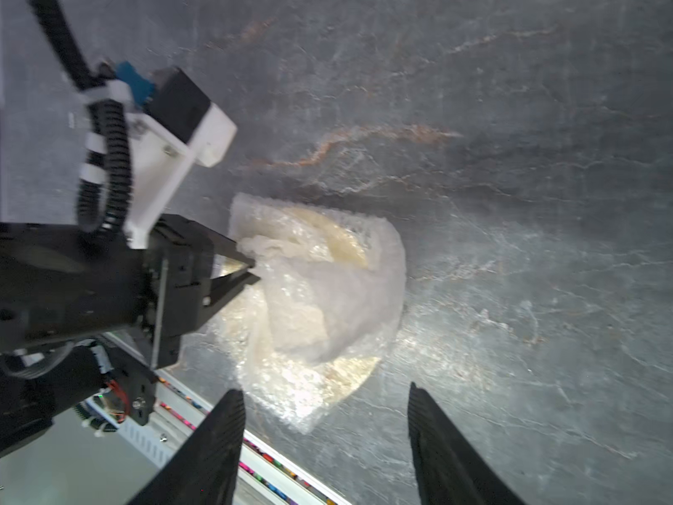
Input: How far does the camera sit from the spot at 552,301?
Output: 0.186 m
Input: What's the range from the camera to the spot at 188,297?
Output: 0.145 m
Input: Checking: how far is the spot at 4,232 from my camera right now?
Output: 0.106 m
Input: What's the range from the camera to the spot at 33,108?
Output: 0.350 m
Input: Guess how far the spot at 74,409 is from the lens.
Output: 0.370 m
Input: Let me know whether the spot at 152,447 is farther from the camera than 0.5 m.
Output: Nope
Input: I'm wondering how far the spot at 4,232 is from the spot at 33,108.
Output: 0.403 m
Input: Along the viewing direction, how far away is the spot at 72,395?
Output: 0.302 m
